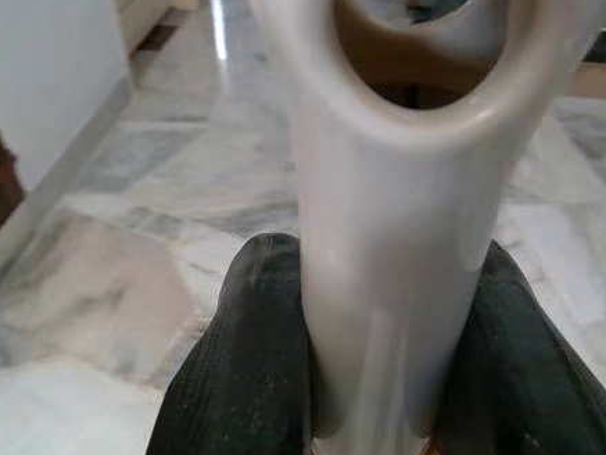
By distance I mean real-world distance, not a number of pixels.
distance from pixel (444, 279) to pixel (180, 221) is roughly 121 centimeters
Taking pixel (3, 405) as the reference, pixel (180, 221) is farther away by 32 centimeters.
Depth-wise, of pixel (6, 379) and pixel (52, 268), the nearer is pixel (6, 379).
